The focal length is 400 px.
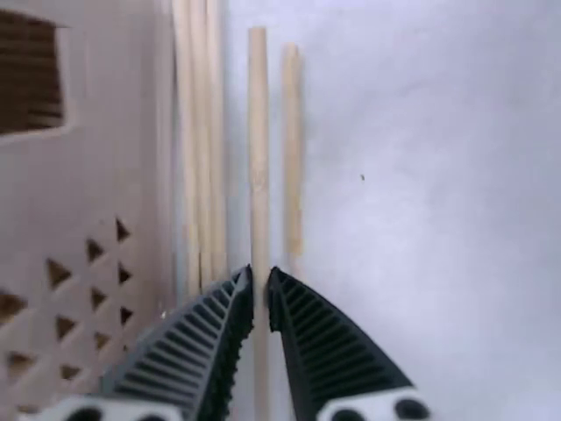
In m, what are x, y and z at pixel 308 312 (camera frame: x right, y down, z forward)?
(0.011, 0.031, 0.115)

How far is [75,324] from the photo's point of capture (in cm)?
10.4

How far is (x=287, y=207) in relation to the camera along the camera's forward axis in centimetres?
14.9

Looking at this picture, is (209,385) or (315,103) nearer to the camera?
(209,385)

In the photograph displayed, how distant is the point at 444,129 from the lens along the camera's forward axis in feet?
0.441

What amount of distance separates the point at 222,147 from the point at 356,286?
74 mm

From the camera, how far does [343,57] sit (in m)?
0.130

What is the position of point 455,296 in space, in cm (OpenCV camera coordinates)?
(7.0, 3.5, 15.3)

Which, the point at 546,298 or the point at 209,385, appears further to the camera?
the point at 546,298

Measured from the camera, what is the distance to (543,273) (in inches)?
5.74

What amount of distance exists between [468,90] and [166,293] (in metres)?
0.130

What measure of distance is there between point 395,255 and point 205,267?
0.073m

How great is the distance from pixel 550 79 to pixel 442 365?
11.2 centimetres

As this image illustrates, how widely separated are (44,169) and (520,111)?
0.139 m

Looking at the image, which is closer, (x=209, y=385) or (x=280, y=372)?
(x=209, y=385)

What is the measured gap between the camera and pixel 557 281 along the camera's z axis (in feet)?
0.479

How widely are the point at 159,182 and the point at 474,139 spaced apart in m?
0.110

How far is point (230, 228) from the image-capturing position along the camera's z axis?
0.154 metres

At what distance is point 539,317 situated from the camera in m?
0.151

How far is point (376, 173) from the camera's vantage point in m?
0.142

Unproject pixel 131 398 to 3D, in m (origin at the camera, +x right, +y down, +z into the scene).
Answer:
(-0.029, 0.040, 0.082)
